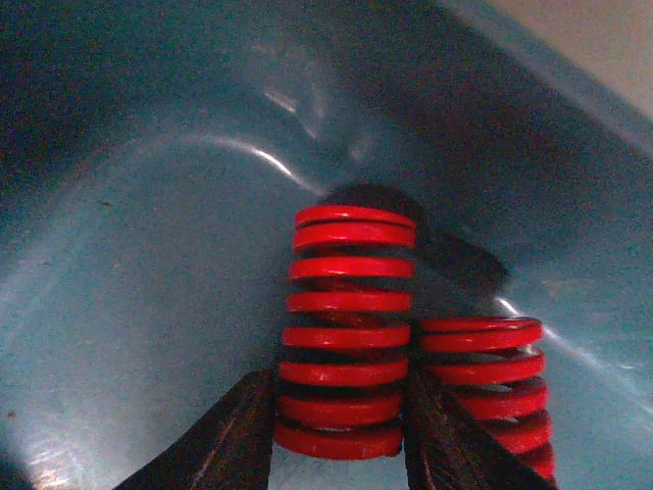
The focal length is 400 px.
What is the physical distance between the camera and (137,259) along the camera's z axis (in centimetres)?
10.1

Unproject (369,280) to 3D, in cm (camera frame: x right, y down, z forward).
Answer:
(0.9, 0.7, 9.9)

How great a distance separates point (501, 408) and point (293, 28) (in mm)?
85

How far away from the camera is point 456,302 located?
11.4 centimetres

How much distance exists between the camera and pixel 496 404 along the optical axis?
0.272 feet

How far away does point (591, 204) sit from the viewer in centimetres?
7.1

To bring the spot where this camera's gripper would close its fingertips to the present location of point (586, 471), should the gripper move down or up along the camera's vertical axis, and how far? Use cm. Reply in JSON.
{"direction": "down", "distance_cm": 3.2}

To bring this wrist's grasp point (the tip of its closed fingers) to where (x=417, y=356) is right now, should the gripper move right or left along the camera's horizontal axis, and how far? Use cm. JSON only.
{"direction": "right", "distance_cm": 2.1}

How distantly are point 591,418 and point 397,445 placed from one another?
7.4 cm

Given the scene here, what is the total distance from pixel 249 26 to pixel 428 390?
3.04 inches

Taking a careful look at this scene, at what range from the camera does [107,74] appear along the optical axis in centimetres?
8.4

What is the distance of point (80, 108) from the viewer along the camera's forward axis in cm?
8.8

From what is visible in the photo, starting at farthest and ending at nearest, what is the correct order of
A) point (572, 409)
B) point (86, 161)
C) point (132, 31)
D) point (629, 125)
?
point (572, 409) → point (86, 161) → point (132, 31) → point (629, 125)

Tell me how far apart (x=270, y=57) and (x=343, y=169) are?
0.107 feet

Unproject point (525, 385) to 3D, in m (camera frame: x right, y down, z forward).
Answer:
(0.043, 0.030, 0.089)

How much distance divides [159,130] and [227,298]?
0.047 meters

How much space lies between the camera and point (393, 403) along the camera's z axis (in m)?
0.084

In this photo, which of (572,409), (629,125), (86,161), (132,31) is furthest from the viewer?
(572,409)

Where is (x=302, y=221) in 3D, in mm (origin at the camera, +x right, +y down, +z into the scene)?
(-7, -7, 93)

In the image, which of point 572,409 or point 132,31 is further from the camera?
point 572,409

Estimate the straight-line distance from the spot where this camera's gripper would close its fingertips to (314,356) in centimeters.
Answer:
0.9

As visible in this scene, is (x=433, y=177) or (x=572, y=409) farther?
(x=572, y=409)

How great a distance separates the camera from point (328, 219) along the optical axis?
0.090 m

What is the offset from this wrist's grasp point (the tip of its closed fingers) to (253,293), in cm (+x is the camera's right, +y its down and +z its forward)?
(-2.2, -2.2, 1.0)

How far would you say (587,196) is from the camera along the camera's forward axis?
69 millimetres

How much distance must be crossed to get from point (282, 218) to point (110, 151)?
4.6cm

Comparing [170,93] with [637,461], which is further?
[637,461]
